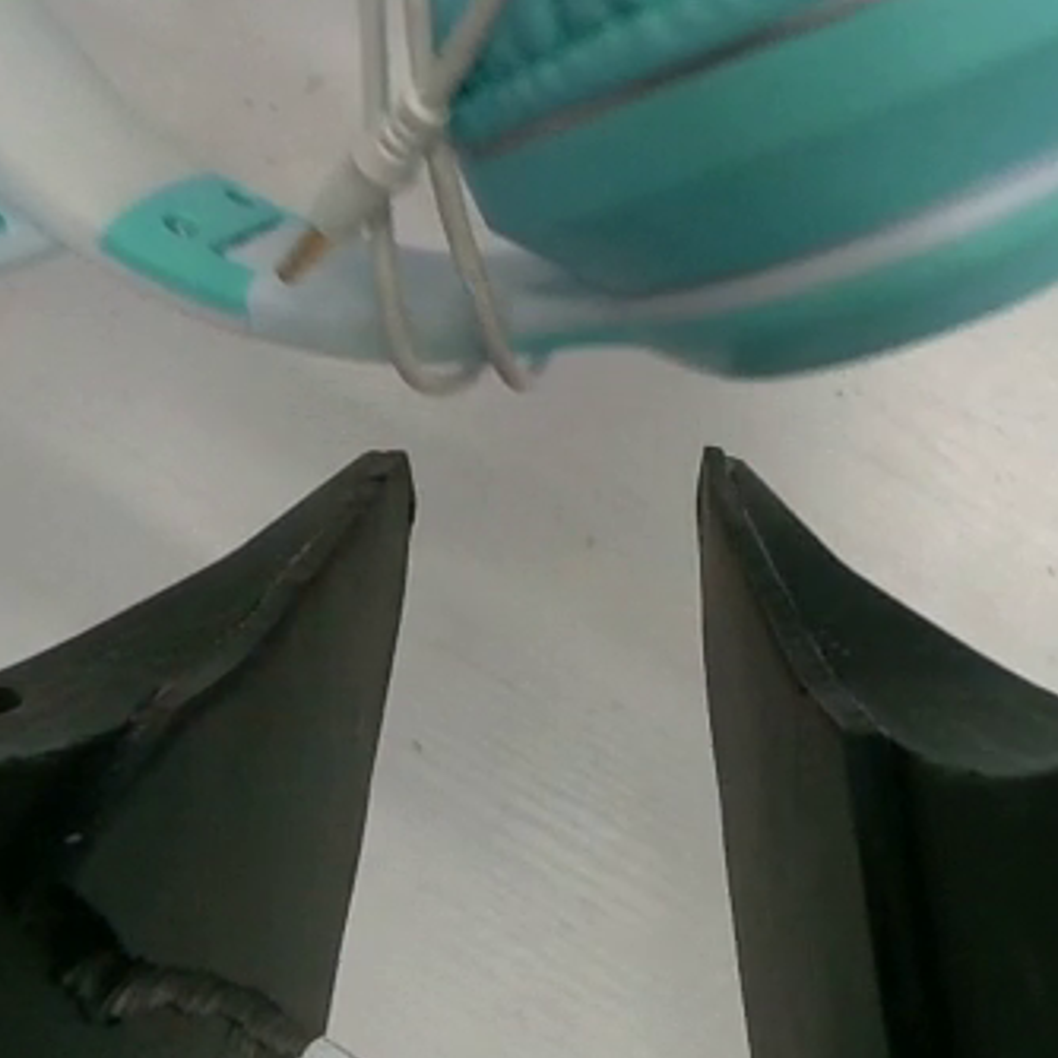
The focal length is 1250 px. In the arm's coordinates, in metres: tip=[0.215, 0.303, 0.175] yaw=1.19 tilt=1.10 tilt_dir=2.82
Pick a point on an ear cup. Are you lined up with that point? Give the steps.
Ear cup: at (669, 128)
Where the gripper would land if it went straight down: (653, 555)
Offset right in the picture ≈ 0.017 m
Offset up in the picture ≈ 0.034 m
Picture right, in the arm's axes = (cos(yaw), sin(yaw)) = (cos(1.19), sin(1.19)) = (0.372, 0.928)
Picture up, in the arm's axes = (-sin(yaw), cos(yaw)) = (-0.928, 0.372)
Move = offset right × picture right + offset up × picture up = 0.017 × (0.372, 0.928) + 0.034 × (-0.928, 0.372) = (-0.025, 0.028) m
Target = tip + move = (0.215, 0.303) + (-0.025, 0.028) = (0.190, 0.331) m
Length of the move = √((-0.025)² + 0.028²) = 0.038 m
Lined up (within 0.02 m)? 0.038 ≥ 0.02, so no
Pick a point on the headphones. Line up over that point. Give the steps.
Headphones: at (825, 71)
Where the gripper would land if it went straight down: (653, 555)
Offset right in the picture ≈ 0.032 m
Offset up in the picture ≈ 0.036 m
Picture right, in the arm's axes = (cos(yaw), sin(yaw)) = (cos(1.19), sin(1.19)) = (0.372, 0.928)
Picture up, in the arm's axes = (-sin(yaw), cos(yaw)) = (-0.928, 0.372)
Move = offset right × picture right + offset up × picture up = 0.032 × (0.372, 0.928) + 0.036 × (-0.928, 0.372) = (-0.022, 0.043) m
Target = tip + move = (0.215, 0.303) + (-0.022, 0.043) = (0.193, 0.346) m
Length of the move = √((-0.022)² + 0.043²) = 0.048 m
Lined up to begin with (within 0.02 m)? 0.048 ≥ 0.02, so no
